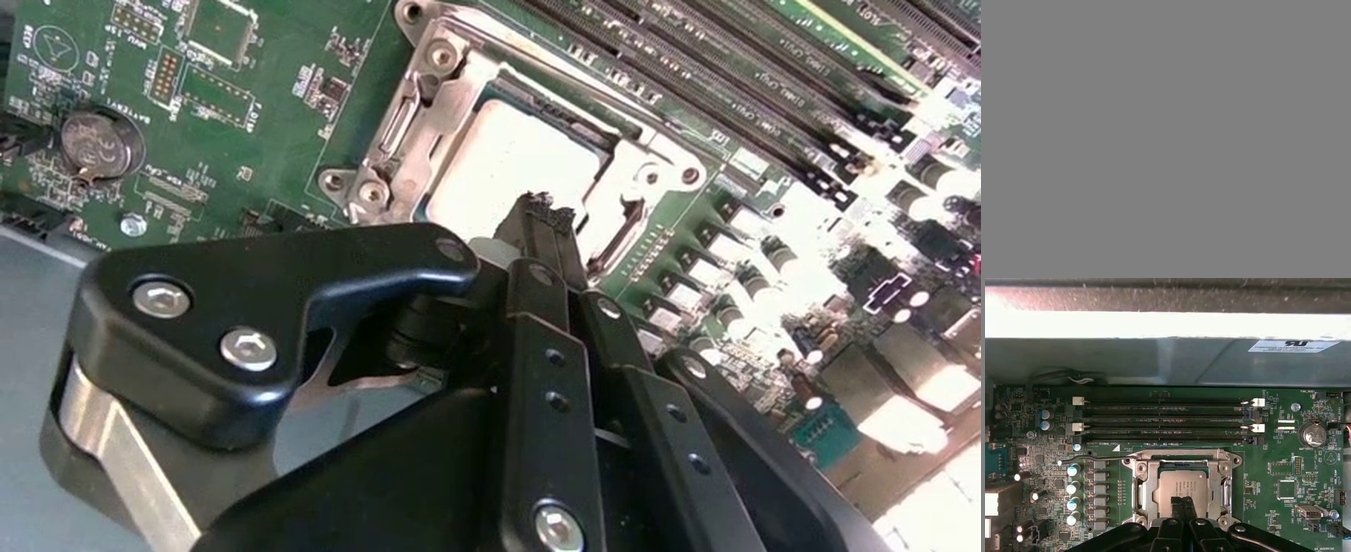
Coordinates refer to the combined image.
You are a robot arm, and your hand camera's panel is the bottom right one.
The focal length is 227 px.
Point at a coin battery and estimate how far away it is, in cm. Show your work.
Location: (1315, 433)
Edges: (1304, 440), (1325, 430)
Span in the image = √((1325 - 1304)² + (440 - 430)²) = 23 px
True span ≈ 2.0 cm
Depth = focal length · true span / span in the image = 227 · 2.0 / 23 = 19.7 cm
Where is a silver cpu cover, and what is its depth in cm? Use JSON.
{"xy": [1146, 490], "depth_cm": 18.5}
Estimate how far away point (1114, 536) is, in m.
0.10
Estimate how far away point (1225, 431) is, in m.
0.19
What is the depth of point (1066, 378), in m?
0.17
